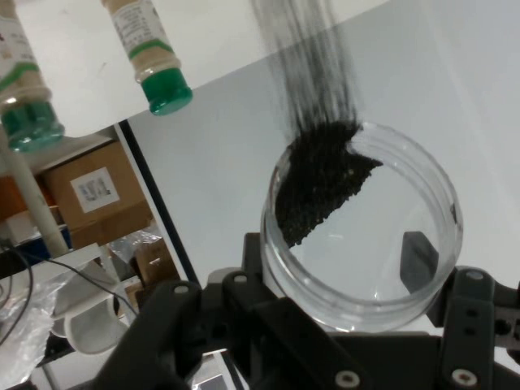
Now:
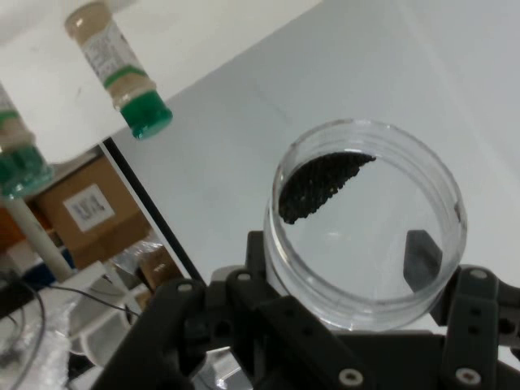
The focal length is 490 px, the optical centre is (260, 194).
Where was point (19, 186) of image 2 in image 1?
[27, 138]
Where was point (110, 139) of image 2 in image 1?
[126, 122]
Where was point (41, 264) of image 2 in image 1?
[38, 239]
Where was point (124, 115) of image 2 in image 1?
[144, 89]
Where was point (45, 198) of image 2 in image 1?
[53, 174]
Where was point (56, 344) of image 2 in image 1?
[39, 322]
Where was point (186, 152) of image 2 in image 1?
[200, 148]
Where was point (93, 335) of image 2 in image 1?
[77, 319]
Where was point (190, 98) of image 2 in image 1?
[212, 95]
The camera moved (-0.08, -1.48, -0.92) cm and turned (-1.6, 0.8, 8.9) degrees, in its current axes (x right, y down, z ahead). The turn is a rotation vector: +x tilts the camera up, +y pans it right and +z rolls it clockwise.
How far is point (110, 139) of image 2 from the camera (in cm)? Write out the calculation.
Same point in image 1: (126, 122)
Lens distortion: small
Corrected for the turn = (126, 122) rotated by (1.6, -0.8, -8.9) degrees = (107, 130)
Parallax in y = 130 - 139 = -9 px, too small to triangulate
Depth by eye ~ 92.8 cm
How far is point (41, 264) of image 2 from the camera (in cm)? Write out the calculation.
Same point in image 1: (38, 239)
Lens distortion: small
Corrected for the turn = (38, 239) rotated by (1.6, -0.8, -8.9) degrees = (39, 260)
Parallax in y = 260 - 264 = -4 px, too small to triangulate
Depth by eye ~ 117.7 cm
